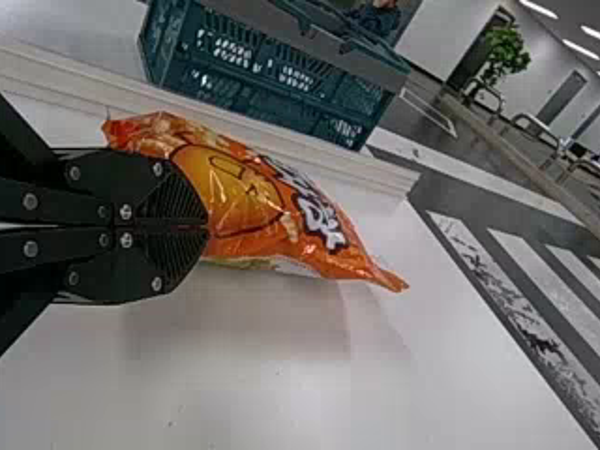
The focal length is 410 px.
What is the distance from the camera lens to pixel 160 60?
0.466 meters

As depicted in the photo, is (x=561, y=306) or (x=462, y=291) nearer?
(x=462, y=291)

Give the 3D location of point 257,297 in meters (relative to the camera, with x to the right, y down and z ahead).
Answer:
(-0.031, 0.054, 0.307)

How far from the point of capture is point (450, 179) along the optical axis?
3.761 metres

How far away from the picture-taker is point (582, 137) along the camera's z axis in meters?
9.176

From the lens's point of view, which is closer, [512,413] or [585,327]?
[512,413]

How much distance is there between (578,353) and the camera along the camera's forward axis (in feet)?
7.324

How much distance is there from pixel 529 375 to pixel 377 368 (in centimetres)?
20.3

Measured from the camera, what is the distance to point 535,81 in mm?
8605

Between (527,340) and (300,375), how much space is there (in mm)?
2230

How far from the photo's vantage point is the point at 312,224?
0.282m

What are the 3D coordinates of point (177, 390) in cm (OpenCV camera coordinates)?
(-6.5, 8.9, 22.4)

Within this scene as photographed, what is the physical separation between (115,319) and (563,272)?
381.4 cm

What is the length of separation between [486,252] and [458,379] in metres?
2.681

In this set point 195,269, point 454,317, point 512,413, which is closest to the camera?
point 195,269

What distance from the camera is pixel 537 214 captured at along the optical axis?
4392 millimetres

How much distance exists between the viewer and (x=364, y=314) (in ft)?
1.151
